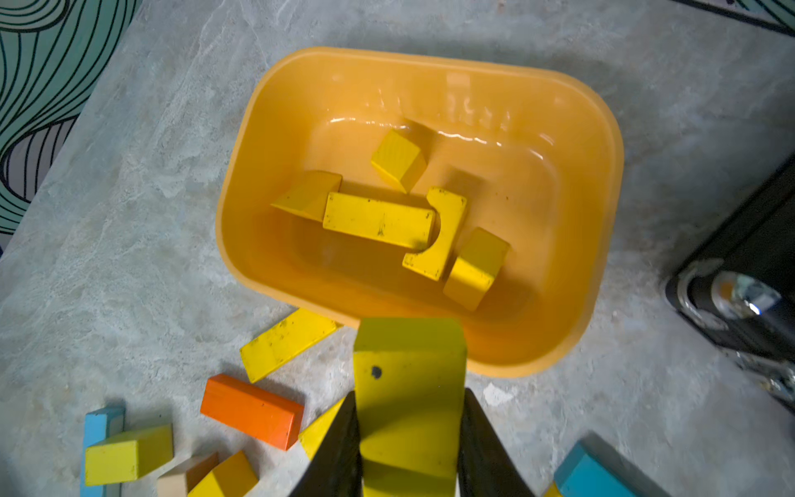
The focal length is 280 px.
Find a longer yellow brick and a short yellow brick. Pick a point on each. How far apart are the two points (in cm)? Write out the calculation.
Longer yellow brick: pixel (302, 328), depth: about 22.8 cm
Short yellow brick: pixel (368, 218), depth: about 21.9 cm
Difference across the image: about 10.0 cm
Depth difference = 22.8 - 21.9 = 0.9 cm
Straight-line distance = sqrt(difference across the image^2 + depth difference^2) = sqrt(10.0^2 + 0.9^2) = 10.0 cm
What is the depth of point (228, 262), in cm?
19.0
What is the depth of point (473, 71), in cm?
17.5
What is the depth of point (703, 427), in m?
0.179
